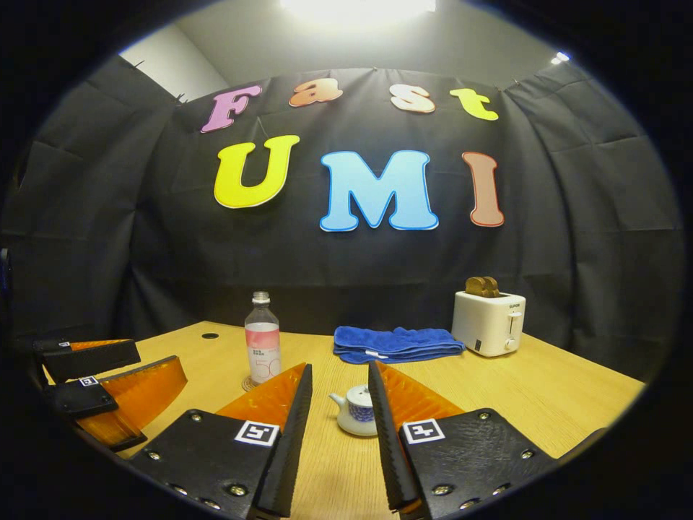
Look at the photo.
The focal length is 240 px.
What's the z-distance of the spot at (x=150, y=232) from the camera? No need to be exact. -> 69cm
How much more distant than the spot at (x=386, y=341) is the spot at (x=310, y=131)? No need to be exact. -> 19cm
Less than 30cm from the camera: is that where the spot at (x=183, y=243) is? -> no
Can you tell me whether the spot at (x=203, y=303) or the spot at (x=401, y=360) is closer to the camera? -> the spot at (x=401, y=360)
